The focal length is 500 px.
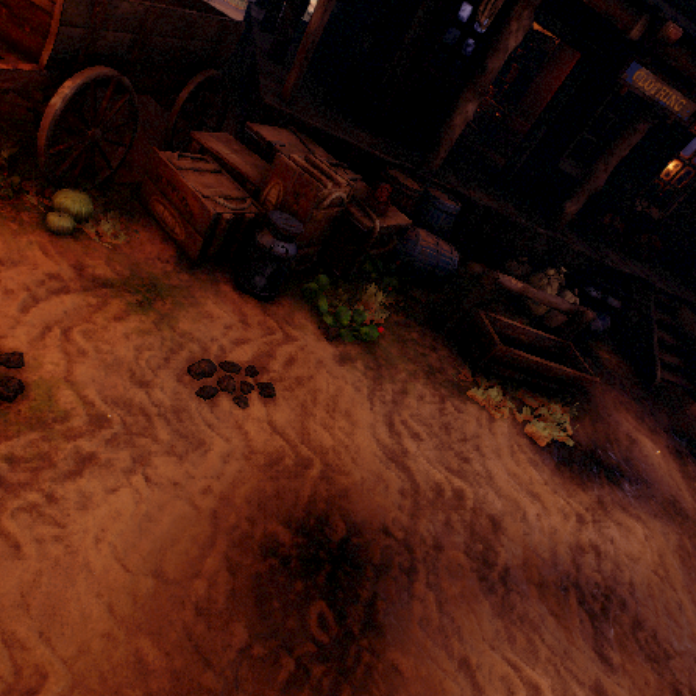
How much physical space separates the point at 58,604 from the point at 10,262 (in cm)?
258

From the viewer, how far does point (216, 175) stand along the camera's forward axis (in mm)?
4951

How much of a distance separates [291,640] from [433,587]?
3.69 ft

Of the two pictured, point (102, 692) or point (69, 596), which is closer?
point (102, 692)

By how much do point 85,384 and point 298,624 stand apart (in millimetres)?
1965

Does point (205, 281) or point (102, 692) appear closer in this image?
point (102, 692)

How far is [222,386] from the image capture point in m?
3.64

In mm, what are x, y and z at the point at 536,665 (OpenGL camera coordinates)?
(1190, -2043, -3251)

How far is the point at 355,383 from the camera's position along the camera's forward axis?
454cm

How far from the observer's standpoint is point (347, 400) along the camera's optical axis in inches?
169

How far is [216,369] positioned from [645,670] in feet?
12.5

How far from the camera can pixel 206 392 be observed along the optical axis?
348cm

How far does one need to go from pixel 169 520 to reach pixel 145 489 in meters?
0.23

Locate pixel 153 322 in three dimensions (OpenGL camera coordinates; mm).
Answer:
(-1537, 197, -3807)

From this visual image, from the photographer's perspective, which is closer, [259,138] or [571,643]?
[571,643]

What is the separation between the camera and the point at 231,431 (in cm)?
342

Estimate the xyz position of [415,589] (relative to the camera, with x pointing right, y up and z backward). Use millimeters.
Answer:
(423, -1560, -3217)

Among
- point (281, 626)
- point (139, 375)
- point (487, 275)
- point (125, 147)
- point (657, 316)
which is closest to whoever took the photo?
point (281, 626)

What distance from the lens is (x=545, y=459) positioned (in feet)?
17.0

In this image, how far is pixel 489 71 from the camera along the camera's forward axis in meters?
6.53

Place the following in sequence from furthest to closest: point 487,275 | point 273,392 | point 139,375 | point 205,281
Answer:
1. point 487,275
2. point 205,281
3. point 273,392
4. point 139,375

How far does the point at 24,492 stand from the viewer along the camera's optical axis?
7.95 ft

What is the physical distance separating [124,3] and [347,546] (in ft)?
14.8
